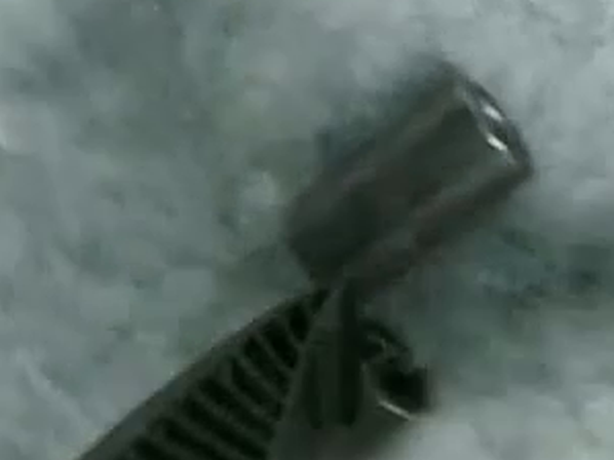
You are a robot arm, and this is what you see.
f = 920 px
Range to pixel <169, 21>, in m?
Roughly 0.153 m.
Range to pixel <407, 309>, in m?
Roughly 0.145 m.
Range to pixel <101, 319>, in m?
Roughly 0.167 m.
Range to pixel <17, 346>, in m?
Roughly 0.174 m.
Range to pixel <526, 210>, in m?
Roughly 0.135 m.
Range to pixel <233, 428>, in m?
Roughly 0.097 m.
